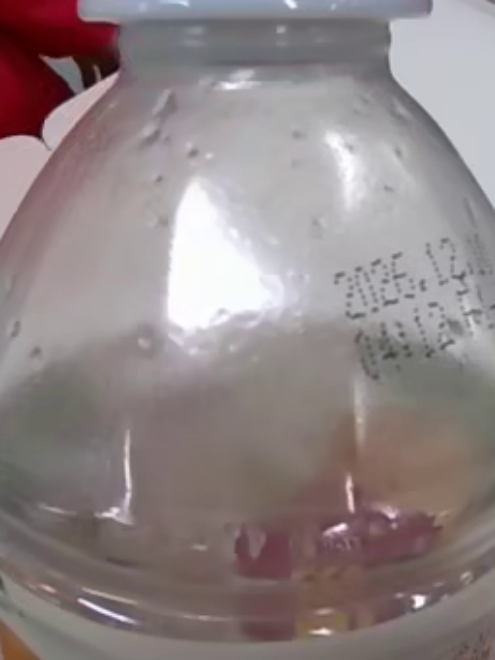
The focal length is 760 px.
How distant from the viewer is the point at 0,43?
0.80 metres

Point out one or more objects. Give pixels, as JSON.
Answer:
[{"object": "bottle", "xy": [250, 388]}]

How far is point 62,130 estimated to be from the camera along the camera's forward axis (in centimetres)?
72.6

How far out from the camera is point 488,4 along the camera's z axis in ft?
2.41

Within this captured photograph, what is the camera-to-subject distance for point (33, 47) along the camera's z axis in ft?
2.69
